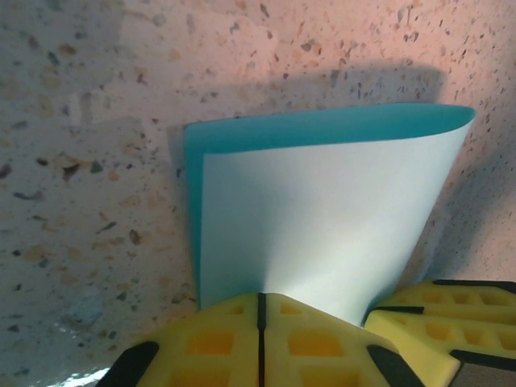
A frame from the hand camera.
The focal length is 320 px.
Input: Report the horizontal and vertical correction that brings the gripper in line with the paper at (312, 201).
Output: Right by 1.4 cm, up by 3.1 cm
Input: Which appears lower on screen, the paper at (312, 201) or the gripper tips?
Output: The gripper tips
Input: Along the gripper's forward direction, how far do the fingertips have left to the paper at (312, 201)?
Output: 0.9 cm
